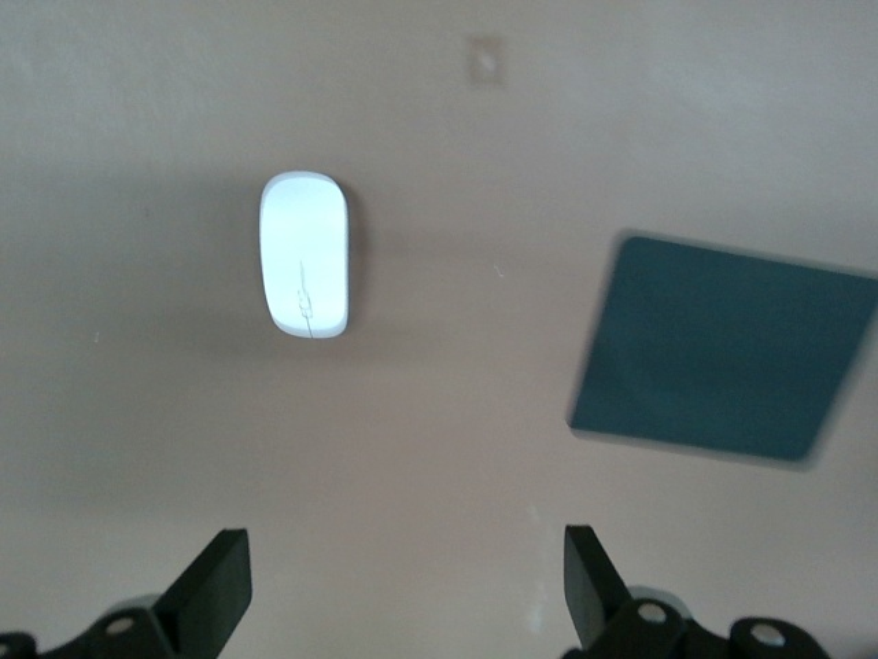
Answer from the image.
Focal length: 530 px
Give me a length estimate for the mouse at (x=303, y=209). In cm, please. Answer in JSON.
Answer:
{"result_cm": 11.5}
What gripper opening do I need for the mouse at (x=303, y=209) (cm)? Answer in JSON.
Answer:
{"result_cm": 6.0}
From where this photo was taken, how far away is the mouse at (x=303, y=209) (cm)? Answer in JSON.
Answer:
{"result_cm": 35.8}
